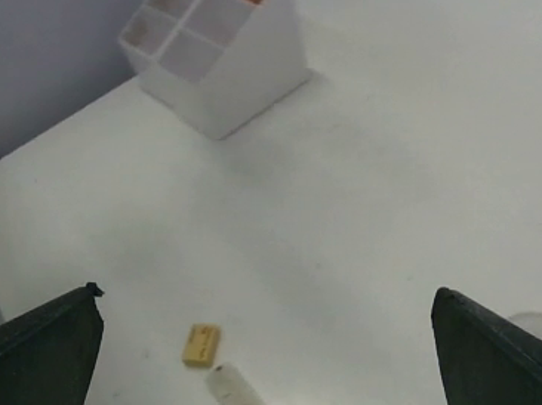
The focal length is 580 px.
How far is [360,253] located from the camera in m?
0.49

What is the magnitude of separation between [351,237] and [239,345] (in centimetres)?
13.6

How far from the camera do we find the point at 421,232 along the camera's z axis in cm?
49.2

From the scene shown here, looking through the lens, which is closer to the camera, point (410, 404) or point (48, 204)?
point (410, 404)

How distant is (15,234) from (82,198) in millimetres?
78

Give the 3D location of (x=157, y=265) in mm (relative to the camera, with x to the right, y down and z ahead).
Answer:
(-105, 59, 540)

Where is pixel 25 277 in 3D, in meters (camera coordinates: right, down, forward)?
(-0.241, 0.074, 0.573)

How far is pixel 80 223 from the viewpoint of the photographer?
0.61 meters

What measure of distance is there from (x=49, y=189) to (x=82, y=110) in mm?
149

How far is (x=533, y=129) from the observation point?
1.785ft

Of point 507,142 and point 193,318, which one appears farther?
point 507,142

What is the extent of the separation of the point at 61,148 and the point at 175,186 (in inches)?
7.57

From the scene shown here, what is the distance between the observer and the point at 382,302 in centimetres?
45.2

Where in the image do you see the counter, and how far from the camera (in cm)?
(467, 145), 55.0 cm

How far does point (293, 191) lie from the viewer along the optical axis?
1.853ft

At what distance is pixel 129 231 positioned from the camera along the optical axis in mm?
582

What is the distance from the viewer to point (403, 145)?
572mm

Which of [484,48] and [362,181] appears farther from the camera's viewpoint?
[484,48]
